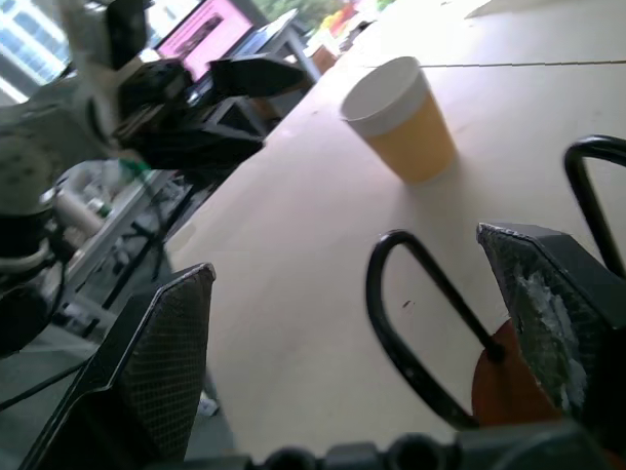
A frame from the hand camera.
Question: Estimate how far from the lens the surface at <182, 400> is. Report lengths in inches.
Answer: ~3.0 inches

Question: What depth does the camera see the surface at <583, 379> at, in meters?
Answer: ~0.064 meters

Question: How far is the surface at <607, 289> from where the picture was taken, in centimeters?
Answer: ~6.3 centimeters

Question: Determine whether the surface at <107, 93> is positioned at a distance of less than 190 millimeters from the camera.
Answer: no

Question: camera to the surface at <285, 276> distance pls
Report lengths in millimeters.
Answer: ~368 millimeters

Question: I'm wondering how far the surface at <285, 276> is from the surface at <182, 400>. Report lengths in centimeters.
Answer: ~29.2 centimeters

